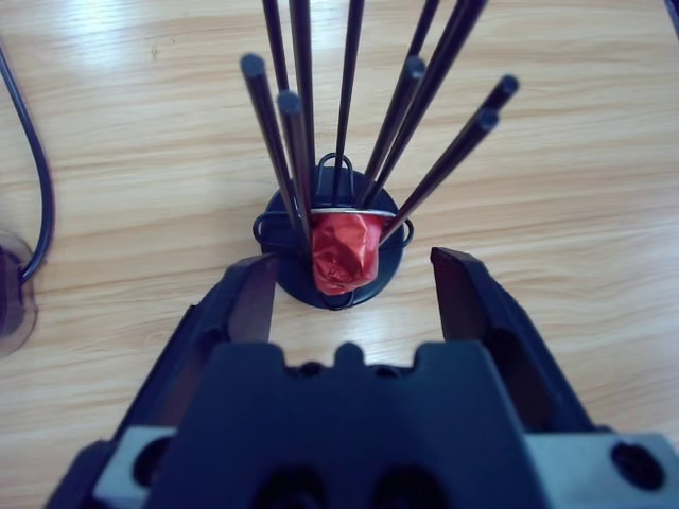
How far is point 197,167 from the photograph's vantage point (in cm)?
24.2

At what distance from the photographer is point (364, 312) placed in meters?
0.24

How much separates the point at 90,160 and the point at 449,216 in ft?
0.92

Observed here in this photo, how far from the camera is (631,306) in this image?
27.0cm

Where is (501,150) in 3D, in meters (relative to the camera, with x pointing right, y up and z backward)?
(0.133, 0.104, -0.273)

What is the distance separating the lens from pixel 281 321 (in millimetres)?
237

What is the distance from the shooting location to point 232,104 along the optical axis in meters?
0.25

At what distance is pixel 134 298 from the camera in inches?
8.93

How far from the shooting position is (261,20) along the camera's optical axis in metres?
0.26

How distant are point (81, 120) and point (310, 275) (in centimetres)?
21.3

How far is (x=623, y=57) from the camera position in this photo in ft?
0.98

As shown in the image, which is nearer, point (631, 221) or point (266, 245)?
point (266, 245)

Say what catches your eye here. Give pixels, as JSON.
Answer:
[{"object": "black rod holder", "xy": [298, 106]}, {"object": "dark cable", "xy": [38, 155]}, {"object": "red capsule", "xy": [342, 256]}]

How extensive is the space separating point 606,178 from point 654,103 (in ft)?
0.35

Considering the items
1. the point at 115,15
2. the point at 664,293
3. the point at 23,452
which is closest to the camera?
the point at 23,452

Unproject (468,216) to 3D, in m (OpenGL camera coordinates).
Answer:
(0.100, 0.044, -0.262)

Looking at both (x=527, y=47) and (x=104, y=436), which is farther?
(x=527, y=47)

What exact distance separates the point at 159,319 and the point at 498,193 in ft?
0.94
